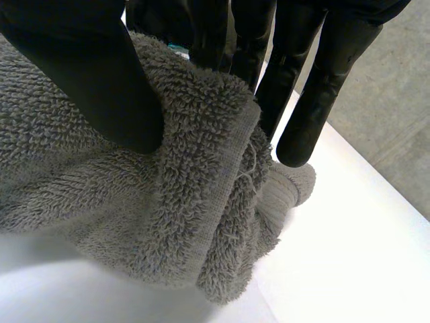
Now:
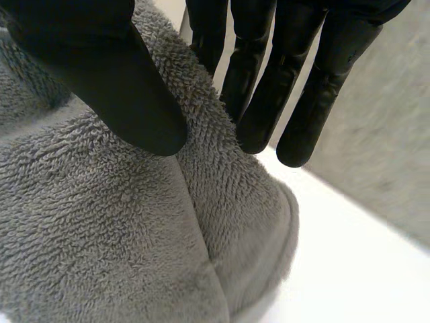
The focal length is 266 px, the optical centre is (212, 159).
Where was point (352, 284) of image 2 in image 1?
out of view
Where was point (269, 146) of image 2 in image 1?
[347, 142]
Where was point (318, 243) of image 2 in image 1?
[412, 266]
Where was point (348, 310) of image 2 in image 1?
out of view
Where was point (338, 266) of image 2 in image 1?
out of view
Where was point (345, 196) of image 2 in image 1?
[427, 219]
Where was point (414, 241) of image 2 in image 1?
out of view
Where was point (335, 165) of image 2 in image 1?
[426, 183]
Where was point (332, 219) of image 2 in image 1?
[420, 242]
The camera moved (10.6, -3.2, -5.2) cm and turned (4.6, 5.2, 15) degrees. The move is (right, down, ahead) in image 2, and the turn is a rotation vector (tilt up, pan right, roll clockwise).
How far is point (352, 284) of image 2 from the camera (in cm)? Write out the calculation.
In image 1: out of view, so can't triangulate
Depth ~ 38.1 cm
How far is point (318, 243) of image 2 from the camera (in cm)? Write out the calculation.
In image 1: (412, 266)
Lens distortion: small
Without the rotation = (412, 266) rotated by (-4.6, -5.2, -15) degrees = (404, 232)
Shift in x = 404 - 318 = 86 px
Pixels from centre = 404 - 212 = 192 px
Depth = (focal length * move right - pixels from centre * move ahead) / shift = (266 * 10.6 - 192 * (-5.2)) / 86 = (2819.6 - (-998.4)) / 86 = 3818 / 86 = 44.4 cm
